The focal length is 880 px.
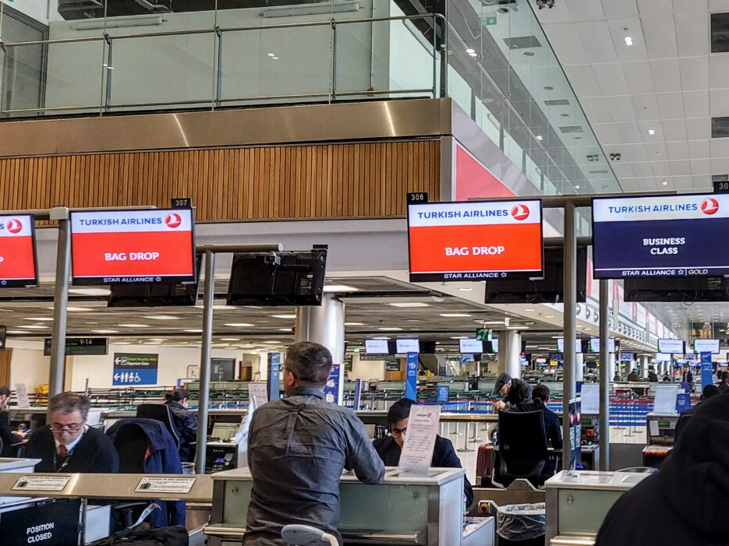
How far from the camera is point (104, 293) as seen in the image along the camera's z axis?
12.9 meters

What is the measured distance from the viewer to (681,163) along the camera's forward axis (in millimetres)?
17301

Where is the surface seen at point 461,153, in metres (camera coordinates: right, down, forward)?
(1.02, -1.26, 9.18)

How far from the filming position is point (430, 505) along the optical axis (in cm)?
359

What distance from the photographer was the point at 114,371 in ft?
101

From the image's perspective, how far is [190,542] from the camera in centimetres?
424

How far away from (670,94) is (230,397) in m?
9.34

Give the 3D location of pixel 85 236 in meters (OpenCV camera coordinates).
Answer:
(-1.92, -0.25, 6.07)

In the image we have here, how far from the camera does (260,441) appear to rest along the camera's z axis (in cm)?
324

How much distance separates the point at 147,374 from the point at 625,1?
999 inches

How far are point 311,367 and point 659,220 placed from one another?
2.54m

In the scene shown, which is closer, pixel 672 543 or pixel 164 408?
pixel 672 543

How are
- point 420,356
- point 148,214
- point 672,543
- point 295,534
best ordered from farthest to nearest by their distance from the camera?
point 420,356
point 148,214
point 295,534
point 672,543

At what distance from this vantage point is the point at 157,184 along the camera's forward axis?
391 inches

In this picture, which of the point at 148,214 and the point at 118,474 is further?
the point at 148,214

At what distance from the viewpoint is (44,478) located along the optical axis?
13.3 ft

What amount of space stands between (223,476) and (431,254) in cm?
244

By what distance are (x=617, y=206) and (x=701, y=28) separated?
287 inches

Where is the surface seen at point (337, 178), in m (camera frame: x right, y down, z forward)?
(-0.28, -1.01, 9.38)

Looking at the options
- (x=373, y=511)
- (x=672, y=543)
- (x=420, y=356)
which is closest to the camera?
(x=672, y=543)

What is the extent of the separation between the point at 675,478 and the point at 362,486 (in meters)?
2.58

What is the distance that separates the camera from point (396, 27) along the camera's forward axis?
9075 mm

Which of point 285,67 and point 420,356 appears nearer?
point 285,67
